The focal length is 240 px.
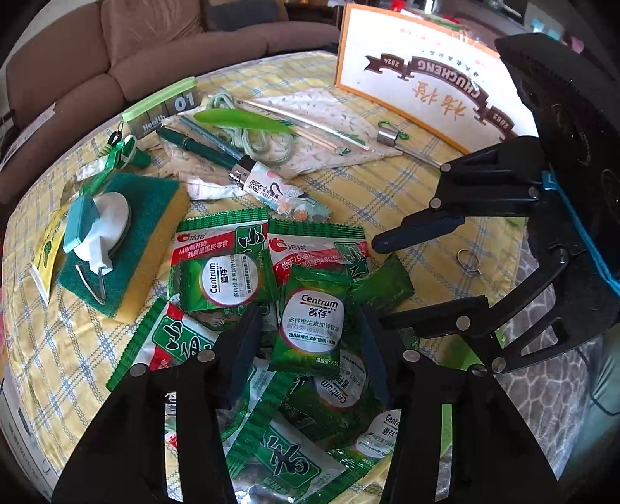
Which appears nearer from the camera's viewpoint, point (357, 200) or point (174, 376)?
point (174, 376)

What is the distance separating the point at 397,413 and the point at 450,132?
1.038 ft

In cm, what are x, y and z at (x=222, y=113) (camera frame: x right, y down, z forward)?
(-8.9, -14.3, 21.0)

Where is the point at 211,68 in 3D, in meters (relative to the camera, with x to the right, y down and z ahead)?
(-0.364, -0.683, 0.656)

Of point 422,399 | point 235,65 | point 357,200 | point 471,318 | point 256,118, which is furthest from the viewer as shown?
point 235,65

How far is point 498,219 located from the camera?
19.9 cm

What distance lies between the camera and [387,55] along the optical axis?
0.229 metres

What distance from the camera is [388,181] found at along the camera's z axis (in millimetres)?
200

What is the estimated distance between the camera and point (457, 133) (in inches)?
9.45

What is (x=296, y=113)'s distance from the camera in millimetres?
252

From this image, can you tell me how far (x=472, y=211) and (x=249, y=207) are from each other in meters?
0.144

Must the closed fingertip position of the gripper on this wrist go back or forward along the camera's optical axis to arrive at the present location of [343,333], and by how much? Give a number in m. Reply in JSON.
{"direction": "back", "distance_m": 0.022}

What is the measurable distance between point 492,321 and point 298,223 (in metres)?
0.119

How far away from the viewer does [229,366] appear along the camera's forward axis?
2.86 inches

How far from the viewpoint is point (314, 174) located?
191mm

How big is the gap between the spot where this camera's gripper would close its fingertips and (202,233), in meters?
0.084

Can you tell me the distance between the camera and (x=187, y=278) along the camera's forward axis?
12.0 cm

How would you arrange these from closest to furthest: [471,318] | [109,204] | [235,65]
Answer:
[471,318] < [109,204] < [235,65]

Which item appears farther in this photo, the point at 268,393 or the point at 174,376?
the point at 268,393

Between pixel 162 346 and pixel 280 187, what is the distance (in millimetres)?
123

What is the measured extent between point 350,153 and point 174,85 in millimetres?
235

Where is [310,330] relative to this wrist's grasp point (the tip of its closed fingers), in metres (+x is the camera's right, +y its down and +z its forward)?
(0.001, 0.001, -0.029)

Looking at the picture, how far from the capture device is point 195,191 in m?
0.154

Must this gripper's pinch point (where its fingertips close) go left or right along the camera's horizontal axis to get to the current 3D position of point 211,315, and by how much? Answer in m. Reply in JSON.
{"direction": "left", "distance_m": 0.051}

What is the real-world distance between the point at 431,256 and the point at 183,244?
0.570ft

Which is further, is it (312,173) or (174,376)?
(312,173)

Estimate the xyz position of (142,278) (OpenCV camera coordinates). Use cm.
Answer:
(-9.9, 1.7, 11.7)
